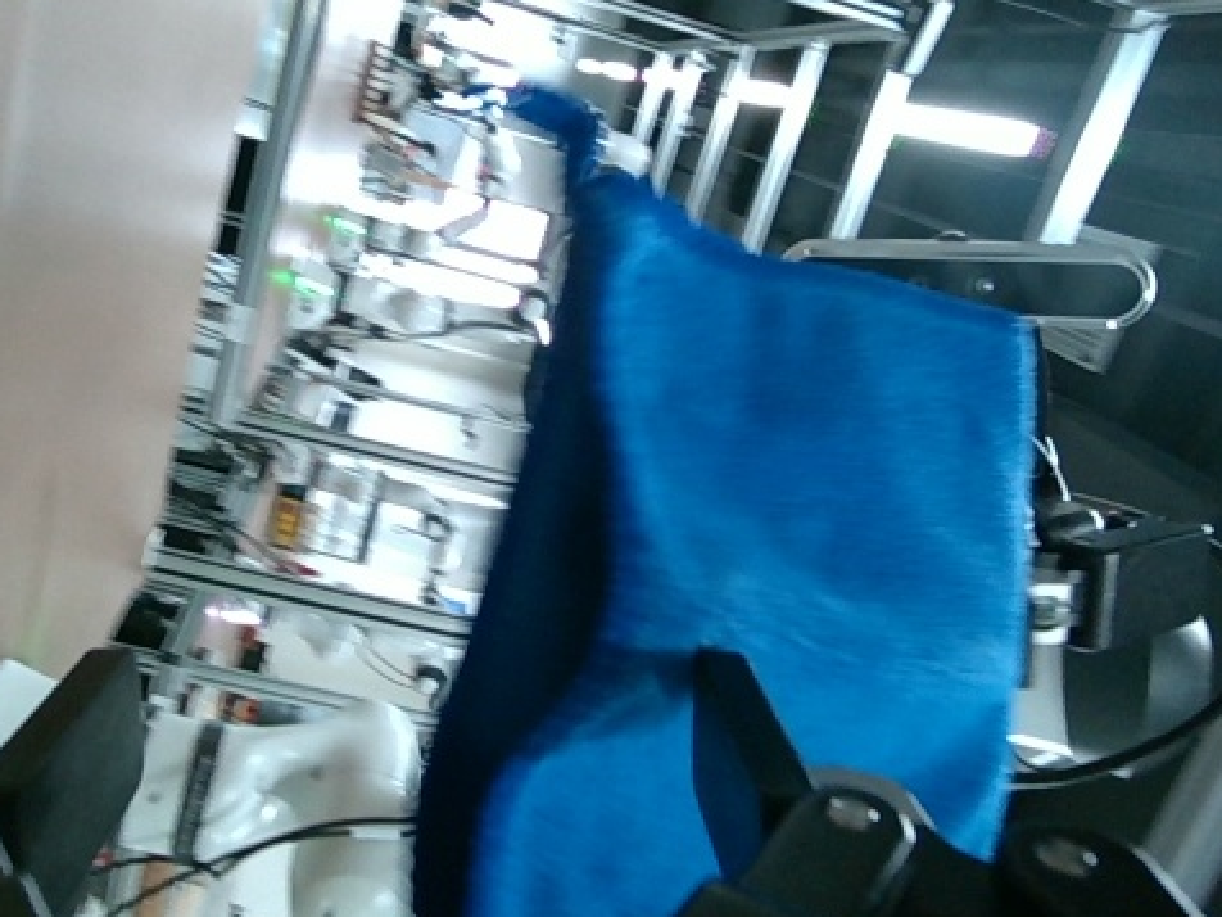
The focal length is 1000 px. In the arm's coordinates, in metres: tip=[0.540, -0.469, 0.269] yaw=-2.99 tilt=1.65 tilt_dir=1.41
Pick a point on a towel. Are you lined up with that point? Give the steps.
Towel: pixel (776, 463)
Going straight down, the gripper lands at: (417, 716)
Offset right in the picture ≈ 0.046 m
Offset up in the picture ≈ -0.027 m (measured in the arm's xy plane; from this camera angle, the point appears above the landing spot)
Picture right, in the arm's axes = (cos(yaw), sin(yaw)) = (cos(-2.99), sin(-2.99)) = (-0.989, -0.151)
Picture up, in the arm's axes = (-sin(yaw), cos(yaw)) = (0.151, -0.989)
Move = offset right × picture right + offset up × picture up = 0.046 × (-0.989, -0.151) + (-0.027) × (0.151, -0.989) = (-0.050, 0.020) m
Target = tip + move = (0.540, -0.469) + (-0.050, 0.020) = (0.490, -0.449) m
Length of the move = √((-0.050)² + 0.020²) = 0.054 m
Lined up (within 0.02 m)? 0.054 ≥ 0.02, so no
